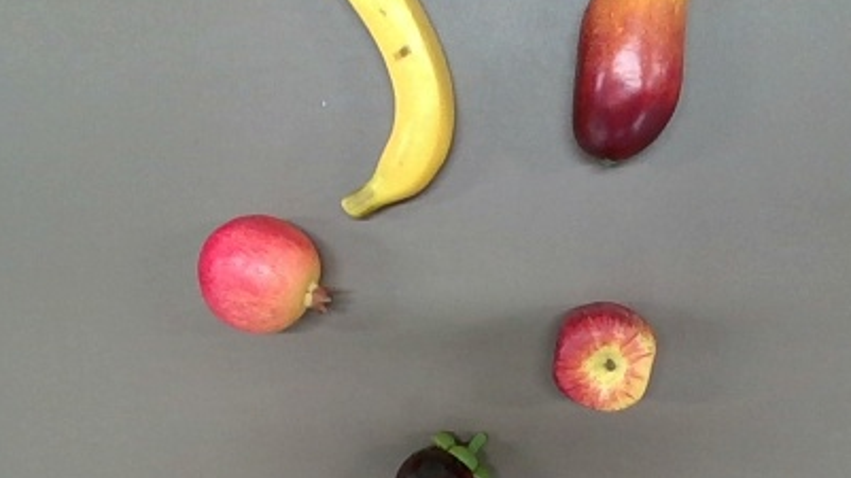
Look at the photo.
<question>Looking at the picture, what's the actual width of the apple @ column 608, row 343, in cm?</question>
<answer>5.9 cm.</answer>
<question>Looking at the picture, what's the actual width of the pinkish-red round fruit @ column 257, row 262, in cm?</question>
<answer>7.5 cm.</answer>
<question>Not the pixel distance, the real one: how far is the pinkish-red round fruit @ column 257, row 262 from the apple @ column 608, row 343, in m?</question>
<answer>0.223 m.</answer>
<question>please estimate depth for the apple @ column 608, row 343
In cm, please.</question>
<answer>51.1 cm.</answer>
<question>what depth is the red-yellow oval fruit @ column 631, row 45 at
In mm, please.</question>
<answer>470 mm.</answer>
